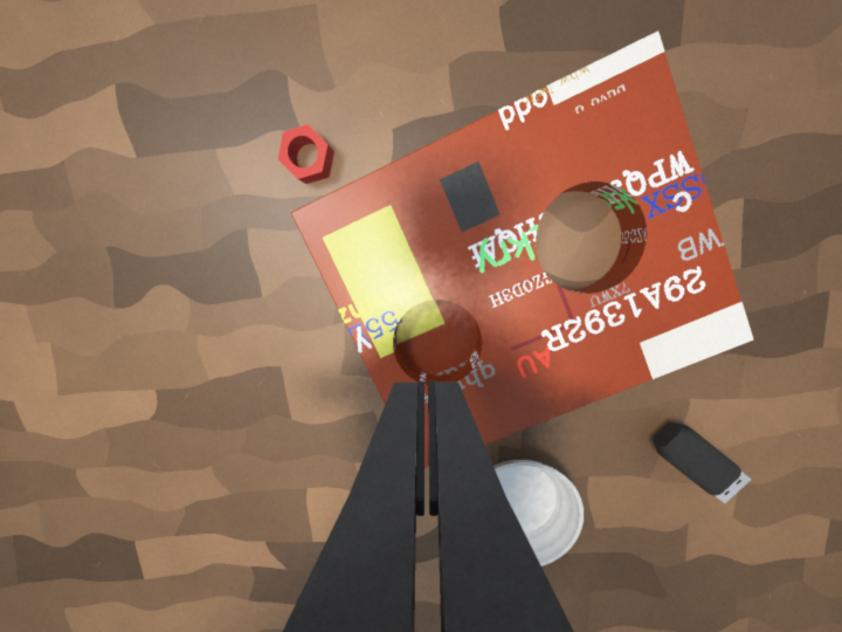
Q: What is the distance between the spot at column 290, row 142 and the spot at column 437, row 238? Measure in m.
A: About 0.074 m
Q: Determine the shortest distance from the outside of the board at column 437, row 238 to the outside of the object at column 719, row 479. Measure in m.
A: About 0.033 m
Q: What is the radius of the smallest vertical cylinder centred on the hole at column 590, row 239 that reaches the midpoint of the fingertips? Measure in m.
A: About 0.078 m
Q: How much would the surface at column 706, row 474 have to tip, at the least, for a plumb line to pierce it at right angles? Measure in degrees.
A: About 2°
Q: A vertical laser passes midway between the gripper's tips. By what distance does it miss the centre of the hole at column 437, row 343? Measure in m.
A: About 0.004 m
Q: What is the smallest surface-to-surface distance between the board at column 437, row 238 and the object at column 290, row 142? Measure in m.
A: About 0.011 m
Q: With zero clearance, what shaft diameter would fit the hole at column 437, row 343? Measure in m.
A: About 0.038 m
